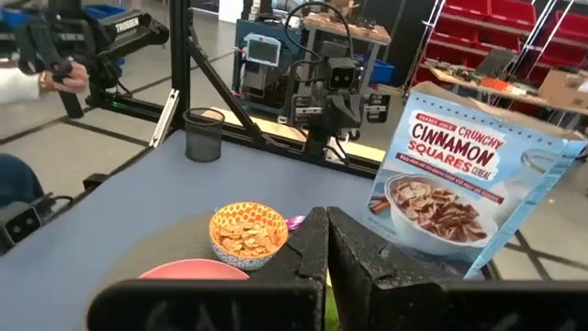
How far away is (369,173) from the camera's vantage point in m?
0.742

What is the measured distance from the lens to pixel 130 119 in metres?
2.585

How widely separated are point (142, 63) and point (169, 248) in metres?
4.060

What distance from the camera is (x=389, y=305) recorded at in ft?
0.168

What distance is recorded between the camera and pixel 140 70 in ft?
11.746

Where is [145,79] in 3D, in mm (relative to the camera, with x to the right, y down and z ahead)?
(-1719, -1017, 3395)

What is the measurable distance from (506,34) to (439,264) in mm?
4382

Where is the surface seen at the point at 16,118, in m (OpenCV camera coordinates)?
(-2.169, -0.388, 2.294)

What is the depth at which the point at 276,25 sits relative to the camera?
2628 millimetres

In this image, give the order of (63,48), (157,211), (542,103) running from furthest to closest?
(542,103) > (63,48) > (157,211)

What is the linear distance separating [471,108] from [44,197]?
0.640 metres

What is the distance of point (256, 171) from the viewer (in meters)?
0.683

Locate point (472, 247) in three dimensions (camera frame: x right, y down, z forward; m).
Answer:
(0.287, 0.129, 0.476)

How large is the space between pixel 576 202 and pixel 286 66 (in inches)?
118.11

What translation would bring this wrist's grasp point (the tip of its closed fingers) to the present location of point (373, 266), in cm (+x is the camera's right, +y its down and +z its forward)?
(0.6, 0.2, -4.6)

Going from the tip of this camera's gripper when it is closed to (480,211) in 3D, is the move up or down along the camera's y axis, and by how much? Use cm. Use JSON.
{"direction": "down", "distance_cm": 4.7}

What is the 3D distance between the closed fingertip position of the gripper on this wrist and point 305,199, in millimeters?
517

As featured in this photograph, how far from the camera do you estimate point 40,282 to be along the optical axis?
37.8 centimetres

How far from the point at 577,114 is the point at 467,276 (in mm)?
3100

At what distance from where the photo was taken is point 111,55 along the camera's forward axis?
0.748 meters

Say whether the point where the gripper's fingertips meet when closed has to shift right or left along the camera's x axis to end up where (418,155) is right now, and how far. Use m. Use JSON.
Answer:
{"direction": "right", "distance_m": 0.185}

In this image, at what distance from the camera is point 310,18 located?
2604mm

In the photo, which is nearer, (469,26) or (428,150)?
(428,150)

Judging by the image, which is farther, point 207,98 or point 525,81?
point 525,81

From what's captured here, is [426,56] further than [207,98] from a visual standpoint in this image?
Yes

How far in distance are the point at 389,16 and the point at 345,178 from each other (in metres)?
3.979

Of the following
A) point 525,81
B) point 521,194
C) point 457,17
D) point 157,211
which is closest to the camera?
point 521,194
